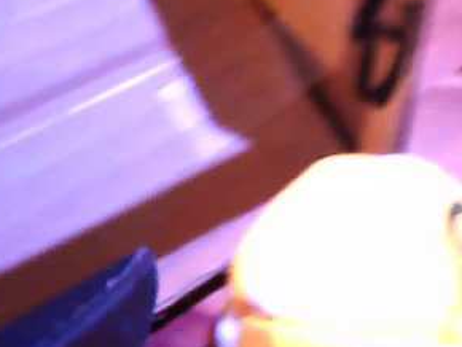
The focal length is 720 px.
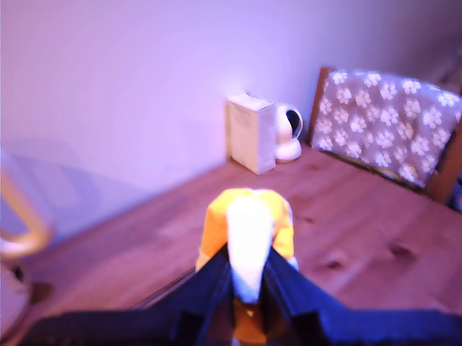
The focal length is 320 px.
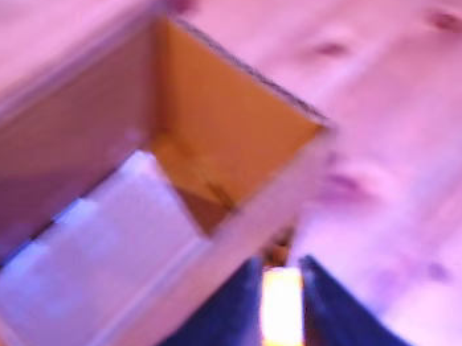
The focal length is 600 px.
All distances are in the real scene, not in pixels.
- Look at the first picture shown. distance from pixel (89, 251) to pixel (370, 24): 3.0 inches
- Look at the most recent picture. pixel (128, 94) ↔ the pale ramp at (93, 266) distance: 4.5 inches
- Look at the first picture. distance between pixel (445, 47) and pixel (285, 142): 2.4 inches
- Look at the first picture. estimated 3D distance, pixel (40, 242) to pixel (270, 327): 2.6 inches
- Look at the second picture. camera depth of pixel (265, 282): 3.8 inches
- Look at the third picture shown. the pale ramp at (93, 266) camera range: 14.9 inches
